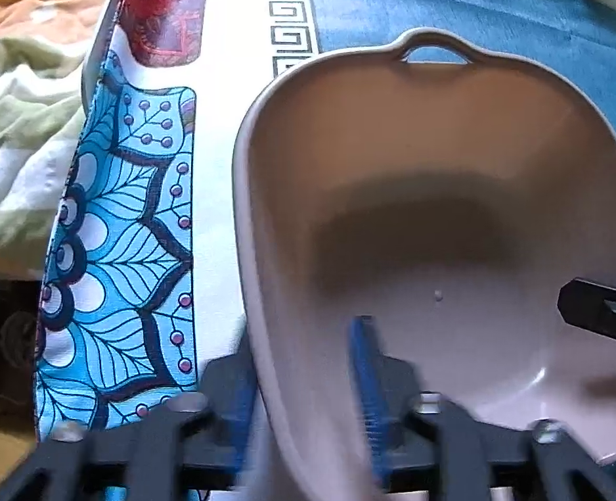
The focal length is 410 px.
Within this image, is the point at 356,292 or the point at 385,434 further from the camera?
the point at 356,292

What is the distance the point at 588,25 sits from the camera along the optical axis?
0.853ft

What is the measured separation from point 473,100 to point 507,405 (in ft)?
0.40

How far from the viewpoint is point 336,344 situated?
14.8 centimetres

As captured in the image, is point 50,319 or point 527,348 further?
point 527,348

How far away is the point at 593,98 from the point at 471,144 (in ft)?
0.56

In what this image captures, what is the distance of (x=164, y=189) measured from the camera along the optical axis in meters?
0.16

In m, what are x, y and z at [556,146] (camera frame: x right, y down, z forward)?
(0.104, -0.042, 0.142)

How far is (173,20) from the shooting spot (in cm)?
19.0

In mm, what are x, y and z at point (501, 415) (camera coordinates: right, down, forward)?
(78, 68, 141)

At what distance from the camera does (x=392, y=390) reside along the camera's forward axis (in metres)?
0.08

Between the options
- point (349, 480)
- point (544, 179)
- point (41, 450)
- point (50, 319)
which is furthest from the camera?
point (544, 179)

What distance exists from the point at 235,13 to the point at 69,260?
15.9 centimetres

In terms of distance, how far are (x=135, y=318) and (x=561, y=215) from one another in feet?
0.58

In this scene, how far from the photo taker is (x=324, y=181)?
0.15 m

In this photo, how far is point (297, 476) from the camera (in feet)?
0.26

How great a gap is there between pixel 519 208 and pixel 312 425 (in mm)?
127

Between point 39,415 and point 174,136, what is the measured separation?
0.13 metres

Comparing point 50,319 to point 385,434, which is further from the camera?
point 50,319

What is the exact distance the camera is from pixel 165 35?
185 millimetres

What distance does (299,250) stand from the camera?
15.1cm

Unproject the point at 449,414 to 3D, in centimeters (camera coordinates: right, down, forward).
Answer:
(2.9, 3.4, 7.5)

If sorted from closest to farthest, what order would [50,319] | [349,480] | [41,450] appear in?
[41,450]
[349,480]
[50,319]
